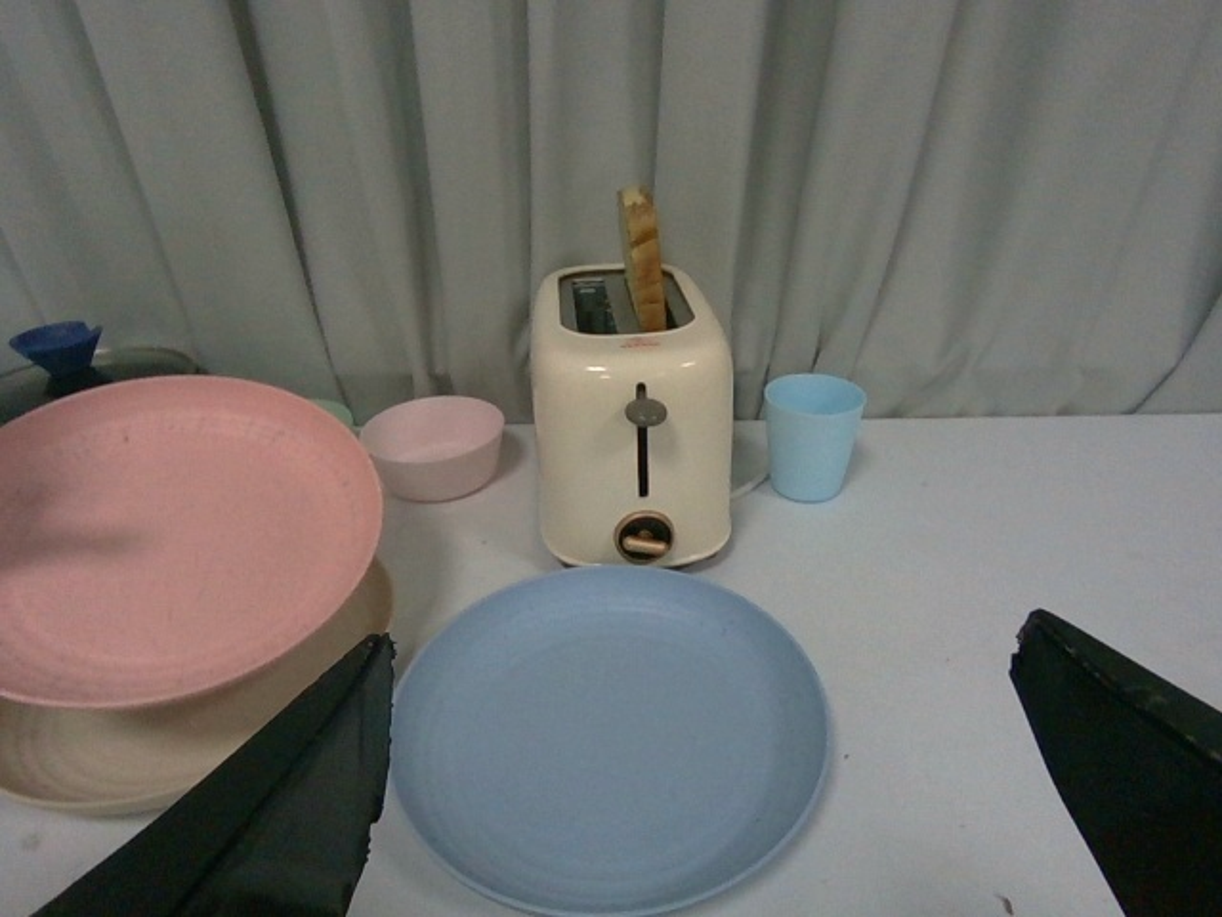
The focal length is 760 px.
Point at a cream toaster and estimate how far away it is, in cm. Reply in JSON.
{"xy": [634, 405], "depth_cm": 44.4}
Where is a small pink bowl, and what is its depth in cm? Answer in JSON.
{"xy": [434, 467], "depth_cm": 59.0}
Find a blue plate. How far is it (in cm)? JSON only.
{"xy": [608, 749], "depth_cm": 39.7}
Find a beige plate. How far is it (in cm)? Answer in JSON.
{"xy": [86, 763], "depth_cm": 39.7}
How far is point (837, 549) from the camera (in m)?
0.549
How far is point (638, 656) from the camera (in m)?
0.454
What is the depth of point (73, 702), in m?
0.342
